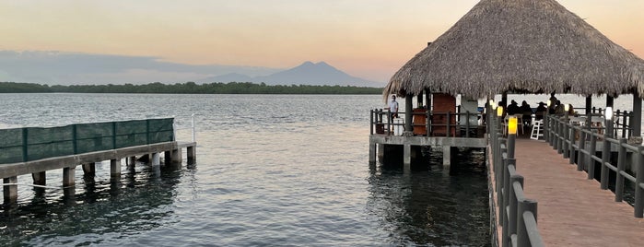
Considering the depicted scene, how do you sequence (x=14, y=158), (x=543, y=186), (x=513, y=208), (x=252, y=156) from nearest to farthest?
(x=513, y=208) → (x=543, y=186) → (x=14, y=158) → (x=252, y=156)

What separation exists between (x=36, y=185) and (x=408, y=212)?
32.0 ft

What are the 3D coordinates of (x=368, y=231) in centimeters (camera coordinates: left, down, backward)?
(-98, 229, -1238)

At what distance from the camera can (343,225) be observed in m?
13.0

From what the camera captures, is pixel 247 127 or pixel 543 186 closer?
pixel 543 186

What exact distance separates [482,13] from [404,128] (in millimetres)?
5667

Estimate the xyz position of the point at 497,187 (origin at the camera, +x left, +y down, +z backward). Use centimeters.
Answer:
(-242, 88, -802)

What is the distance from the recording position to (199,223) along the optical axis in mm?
13242

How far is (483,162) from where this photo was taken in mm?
22484

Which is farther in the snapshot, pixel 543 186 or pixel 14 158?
pixel 14 158

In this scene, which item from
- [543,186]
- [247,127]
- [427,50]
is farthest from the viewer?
[247,127]

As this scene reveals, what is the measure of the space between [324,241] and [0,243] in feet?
20.5

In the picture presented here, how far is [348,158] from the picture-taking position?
25750 millimetres

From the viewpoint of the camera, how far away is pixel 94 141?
692 inches

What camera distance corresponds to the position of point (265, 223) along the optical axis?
520 inches

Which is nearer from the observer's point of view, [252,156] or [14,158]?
[14,158]

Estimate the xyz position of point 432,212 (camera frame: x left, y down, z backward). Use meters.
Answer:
(-2.65, 2.13, -13.98)

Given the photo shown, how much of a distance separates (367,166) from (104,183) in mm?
9679

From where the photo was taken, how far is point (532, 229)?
3223 millimetres

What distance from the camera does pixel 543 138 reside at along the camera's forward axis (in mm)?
19359

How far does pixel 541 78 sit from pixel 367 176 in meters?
6.59

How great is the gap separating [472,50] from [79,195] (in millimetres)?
13601

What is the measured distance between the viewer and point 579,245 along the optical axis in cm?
596
